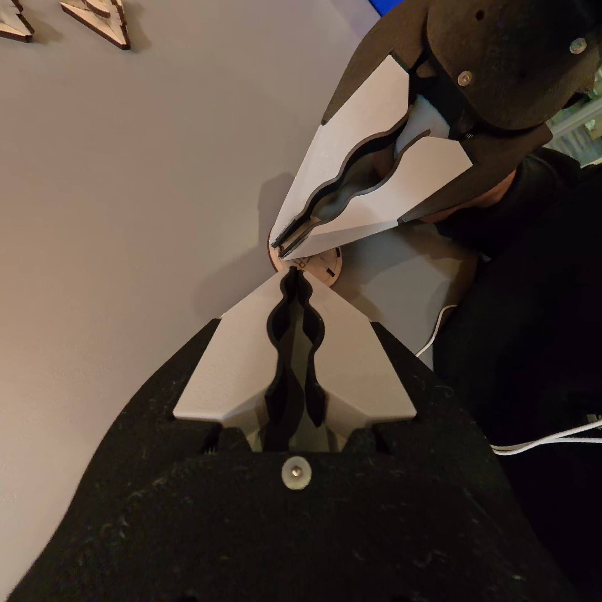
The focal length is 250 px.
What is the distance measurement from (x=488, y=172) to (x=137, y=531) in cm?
16.8

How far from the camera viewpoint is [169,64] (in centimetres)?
14.4

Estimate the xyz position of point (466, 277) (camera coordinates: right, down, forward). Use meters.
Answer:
(0.165, -0.024, 0.252)

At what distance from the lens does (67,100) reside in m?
0.12

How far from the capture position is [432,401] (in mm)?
68

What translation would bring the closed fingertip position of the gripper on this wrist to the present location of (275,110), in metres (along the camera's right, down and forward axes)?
(-0.018, -0.118, 0.022)

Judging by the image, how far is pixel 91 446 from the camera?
96 millimetres

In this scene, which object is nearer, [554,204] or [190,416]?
[190,416]

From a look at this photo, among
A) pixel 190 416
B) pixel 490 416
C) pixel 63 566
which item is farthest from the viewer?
pixel 490 416

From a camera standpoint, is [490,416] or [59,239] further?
[490,416]

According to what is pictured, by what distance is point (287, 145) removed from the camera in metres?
0.17

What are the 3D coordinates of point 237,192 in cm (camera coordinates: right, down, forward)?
(-3.7, -6.4, 14.9)

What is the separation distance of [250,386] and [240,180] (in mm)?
127

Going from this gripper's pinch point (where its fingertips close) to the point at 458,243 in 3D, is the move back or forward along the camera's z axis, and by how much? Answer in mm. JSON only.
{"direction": "forward", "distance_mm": 108}

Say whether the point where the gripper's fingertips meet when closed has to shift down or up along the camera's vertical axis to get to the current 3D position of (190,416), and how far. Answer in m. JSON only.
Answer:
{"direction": "down", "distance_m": 0.044}

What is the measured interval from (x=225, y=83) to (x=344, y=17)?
0.581ft

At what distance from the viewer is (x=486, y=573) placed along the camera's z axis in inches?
1.53

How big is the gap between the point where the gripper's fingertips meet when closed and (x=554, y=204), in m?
0.22

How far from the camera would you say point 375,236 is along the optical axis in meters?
0.20

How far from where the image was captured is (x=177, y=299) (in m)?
0.12

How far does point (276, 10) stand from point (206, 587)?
1.018 feet

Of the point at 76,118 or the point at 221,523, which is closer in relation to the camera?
the point at 221,523

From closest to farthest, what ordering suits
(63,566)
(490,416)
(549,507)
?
(63,566) → (549,507) → (490,416)

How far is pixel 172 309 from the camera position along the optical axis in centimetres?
11.9

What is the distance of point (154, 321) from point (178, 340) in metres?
0.01

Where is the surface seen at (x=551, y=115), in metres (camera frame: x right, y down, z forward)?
(0.106, -0.078, 0.107)

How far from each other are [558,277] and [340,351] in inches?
7.31
